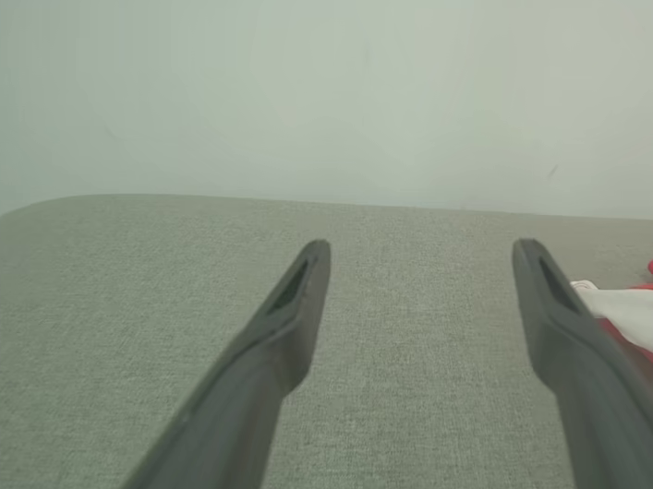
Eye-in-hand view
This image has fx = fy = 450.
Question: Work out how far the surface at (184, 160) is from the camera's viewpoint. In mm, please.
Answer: 621

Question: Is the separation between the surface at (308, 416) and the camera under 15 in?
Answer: yep

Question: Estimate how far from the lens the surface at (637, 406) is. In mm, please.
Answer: 60

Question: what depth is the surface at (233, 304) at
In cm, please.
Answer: 30.5

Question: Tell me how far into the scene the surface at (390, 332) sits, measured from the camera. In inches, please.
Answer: 10.8

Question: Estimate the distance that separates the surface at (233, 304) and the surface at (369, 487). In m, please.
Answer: 0.150

